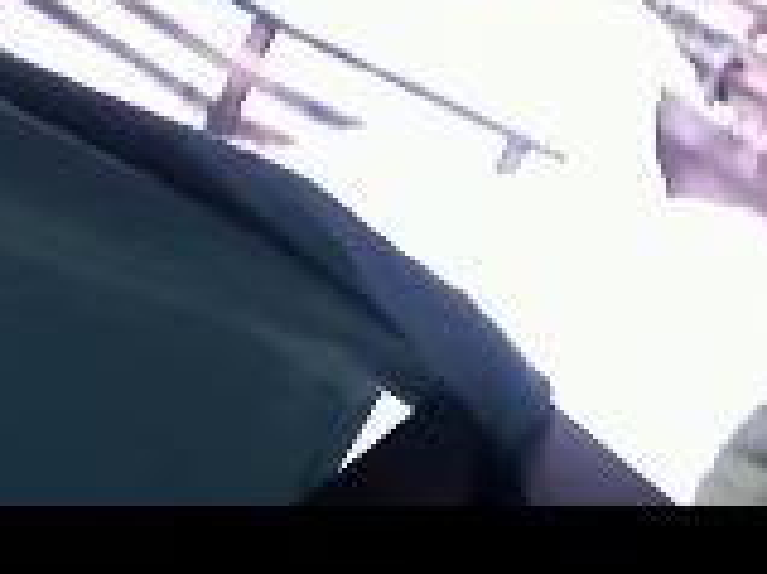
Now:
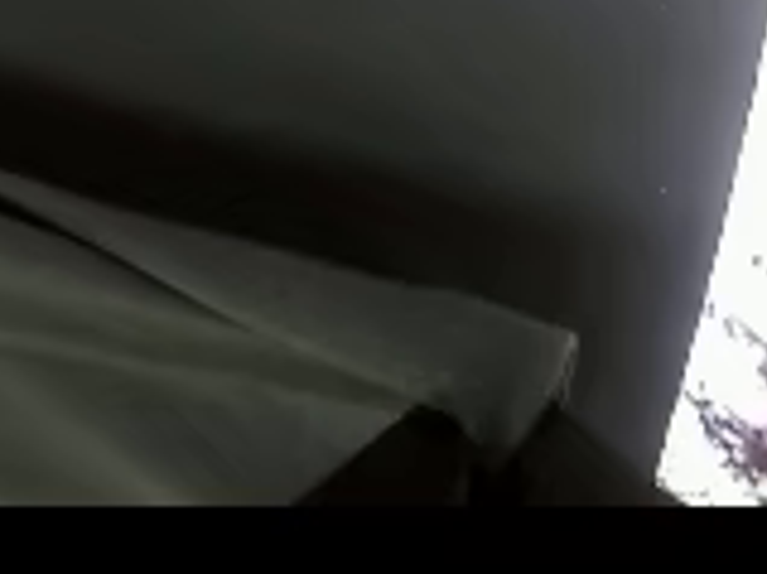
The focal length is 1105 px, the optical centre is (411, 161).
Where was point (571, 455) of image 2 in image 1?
on the gripper
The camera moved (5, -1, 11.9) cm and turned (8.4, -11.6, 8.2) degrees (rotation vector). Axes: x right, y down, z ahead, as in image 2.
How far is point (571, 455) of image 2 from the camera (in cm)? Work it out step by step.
Match in image 1: it moves with the camera, so can't triangulate
Estimated depth ≈ 12.8 cm
